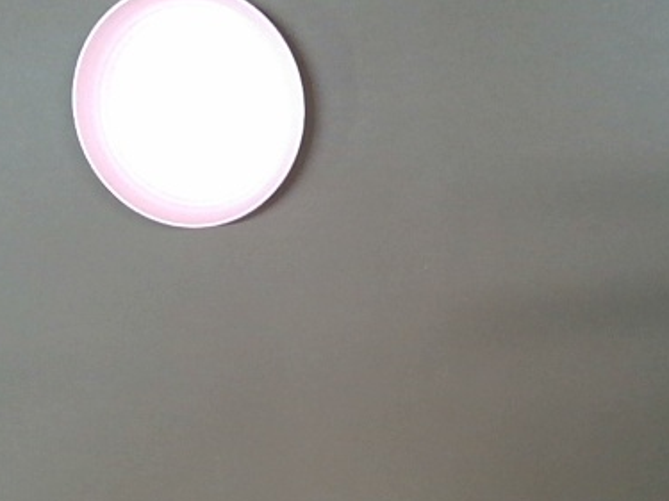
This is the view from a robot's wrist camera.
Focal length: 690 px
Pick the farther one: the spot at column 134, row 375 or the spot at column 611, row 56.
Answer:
spot at column 134, row 375
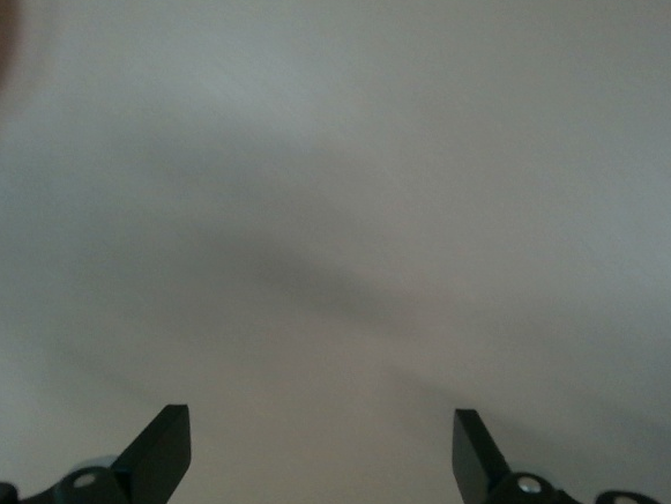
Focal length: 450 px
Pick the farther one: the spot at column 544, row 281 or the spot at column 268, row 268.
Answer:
spot at column 268, row 268
